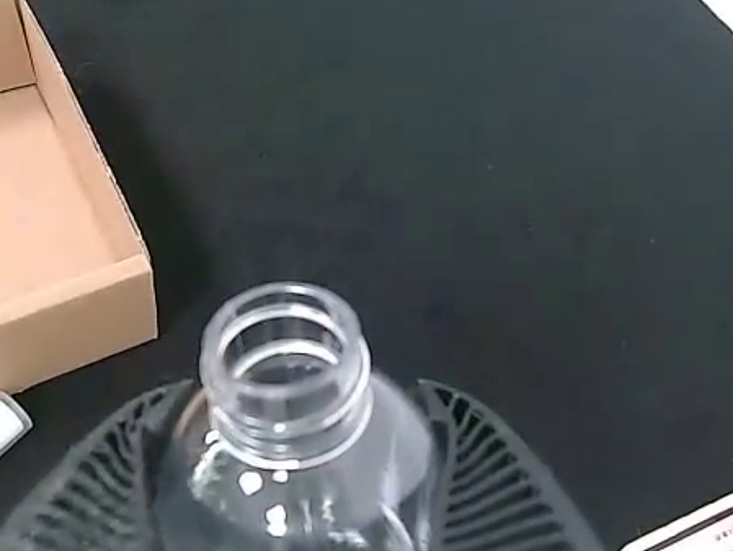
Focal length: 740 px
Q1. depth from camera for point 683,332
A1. It's 31.3 centimetres away.

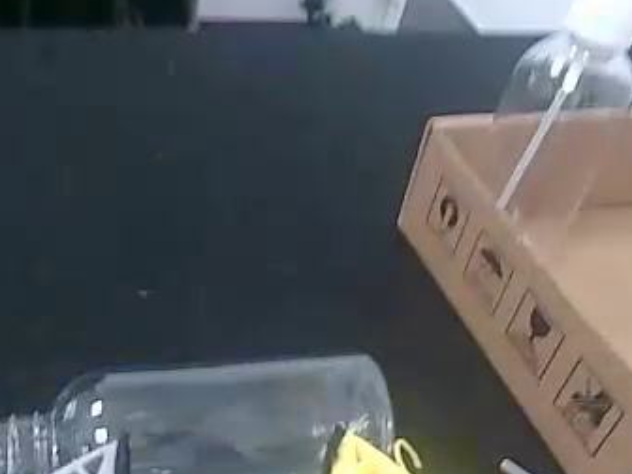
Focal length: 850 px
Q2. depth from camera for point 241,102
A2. It's 44.0 centimetres away.

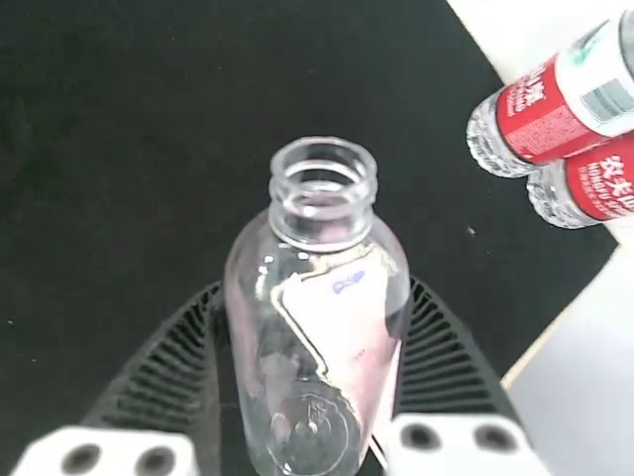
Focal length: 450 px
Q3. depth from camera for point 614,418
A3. It's 34.5 centimetres away.

